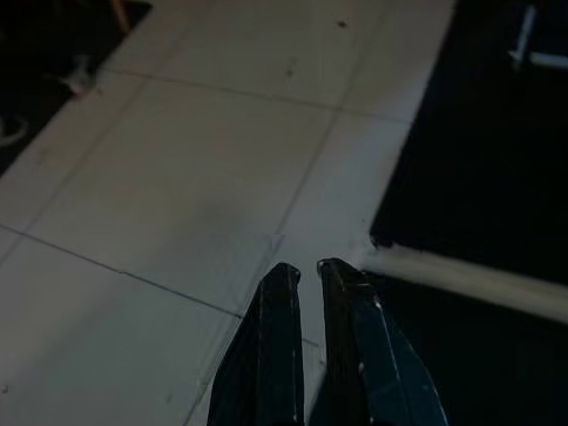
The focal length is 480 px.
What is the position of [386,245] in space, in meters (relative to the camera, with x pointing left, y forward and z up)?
(-0.180, 0.837, -0.058)

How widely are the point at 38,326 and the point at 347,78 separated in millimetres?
837

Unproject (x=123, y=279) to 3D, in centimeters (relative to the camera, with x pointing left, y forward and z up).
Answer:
(29.8, 88.0, -12.5)

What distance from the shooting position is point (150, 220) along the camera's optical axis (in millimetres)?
951

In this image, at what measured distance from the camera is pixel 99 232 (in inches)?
37.35

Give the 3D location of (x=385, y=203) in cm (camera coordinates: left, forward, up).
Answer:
(-18.9, 89.2, 1.7)

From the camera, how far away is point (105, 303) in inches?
33.80

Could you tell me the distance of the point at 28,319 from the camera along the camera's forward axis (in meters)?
0.86

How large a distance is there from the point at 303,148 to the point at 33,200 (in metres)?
0.59

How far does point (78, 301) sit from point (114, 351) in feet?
0.42

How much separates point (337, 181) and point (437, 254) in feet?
0.80

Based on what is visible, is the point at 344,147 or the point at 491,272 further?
the point at 344,147

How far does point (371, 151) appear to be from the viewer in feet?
3.21

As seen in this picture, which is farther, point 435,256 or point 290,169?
point 290,169

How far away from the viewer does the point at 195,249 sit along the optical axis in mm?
906

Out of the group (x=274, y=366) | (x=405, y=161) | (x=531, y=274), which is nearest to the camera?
(x=274, y=366)

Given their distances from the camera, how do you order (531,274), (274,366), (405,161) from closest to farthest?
(274,366), (531,274), (405,161)

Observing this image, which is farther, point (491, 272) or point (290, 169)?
point (290, 169)

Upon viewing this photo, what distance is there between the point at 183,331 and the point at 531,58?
92.8cm

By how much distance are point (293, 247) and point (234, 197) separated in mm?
173

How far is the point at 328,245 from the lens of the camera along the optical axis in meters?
0.86

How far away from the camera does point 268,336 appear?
0.241 feet

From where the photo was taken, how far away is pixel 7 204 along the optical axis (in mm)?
1023
